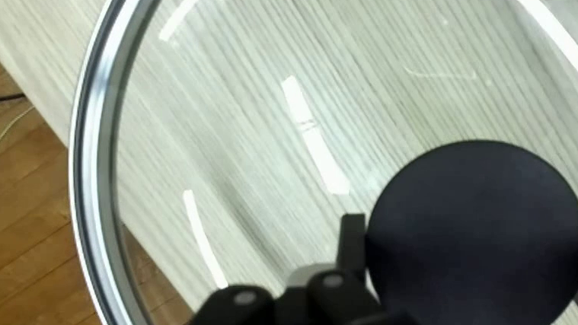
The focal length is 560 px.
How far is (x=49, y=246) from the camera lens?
1.152m

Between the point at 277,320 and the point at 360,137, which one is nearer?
the point at 277,320

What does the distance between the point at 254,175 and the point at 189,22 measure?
0.088 m

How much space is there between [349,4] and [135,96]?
0.412 feet

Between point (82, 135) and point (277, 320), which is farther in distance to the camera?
point (82, 135)

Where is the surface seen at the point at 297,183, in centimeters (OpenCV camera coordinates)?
(0.5, 1.2, 31.2)

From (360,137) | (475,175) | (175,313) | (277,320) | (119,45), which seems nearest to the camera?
(277,320)

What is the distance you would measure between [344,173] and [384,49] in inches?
2.75

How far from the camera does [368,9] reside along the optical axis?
28.9 centimetres

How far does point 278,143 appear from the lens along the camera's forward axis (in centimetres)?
30.9

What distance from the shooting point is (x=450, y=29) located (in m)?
0.285

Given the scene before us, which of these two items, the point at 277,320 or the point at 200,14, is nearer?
the point at 277,320

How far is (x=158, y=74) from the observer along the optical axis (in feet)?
1.024

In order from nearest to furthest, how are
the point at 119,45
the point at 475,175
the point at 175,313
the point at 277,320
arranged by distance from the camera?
the point at 277,320, the point at 475,175, the point at 119,45, the point at 175,313

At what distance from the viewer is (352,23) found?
11.50 inches

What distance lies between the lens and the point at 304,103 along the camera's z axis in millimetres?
303

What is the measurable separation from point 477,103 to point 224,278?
17.4cm

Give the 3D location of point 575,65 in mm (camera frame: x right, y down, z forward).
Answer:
(150, -52, 278)

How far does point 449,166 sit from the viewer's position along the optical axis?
142 millimetres

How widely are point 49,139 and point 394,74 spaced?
95.7 centimetres

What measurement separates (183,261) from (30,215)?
0.924 m

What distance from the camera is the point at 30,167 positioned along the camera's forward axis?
3.689ft

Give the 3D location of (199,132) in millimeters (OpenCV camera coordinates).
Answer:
(-48, -16, 315)
